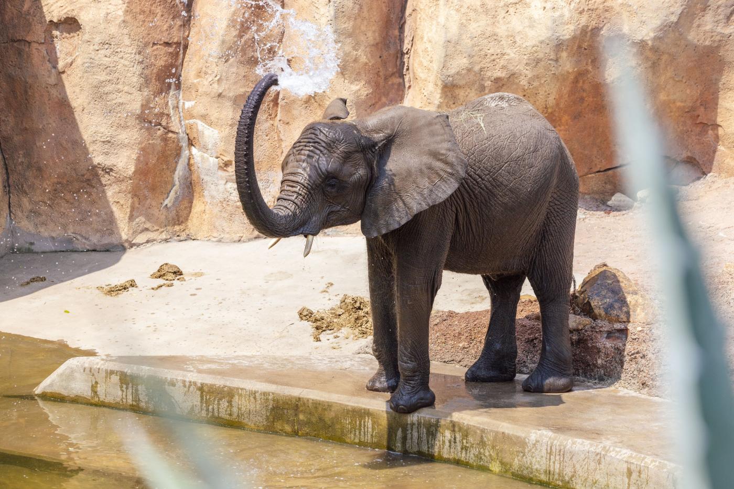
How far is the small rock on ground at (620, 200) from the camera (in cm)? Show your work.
Opposite edges: (611, 196), (631, 209)
True size ≈ 28.5 cm
Size in the image = √((631 - 611)² + (209 - 196)²) = 24 px
Focal length ≈ 1650 px
Distance = focal length · true size / size in the image = 1650 · 28.5 / 24 = 1959.4 cm
